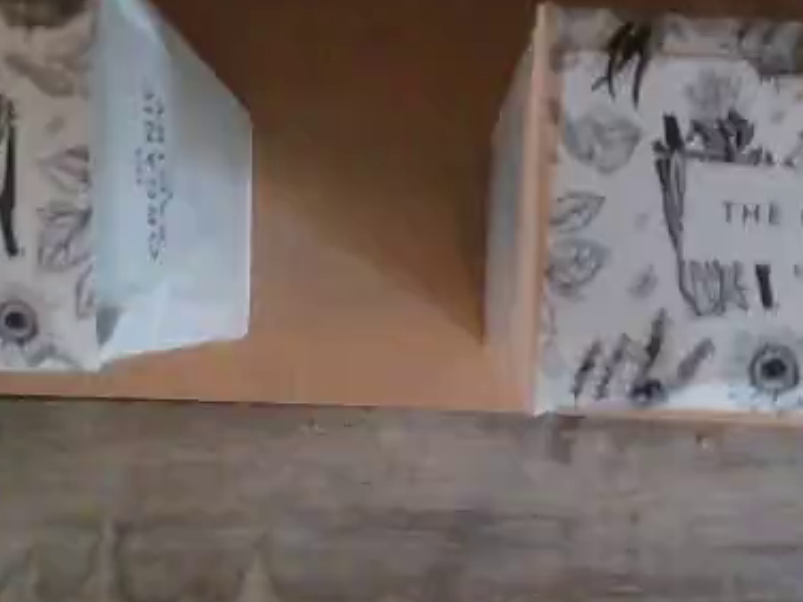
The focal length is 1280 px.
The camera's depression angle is 88 degrees.
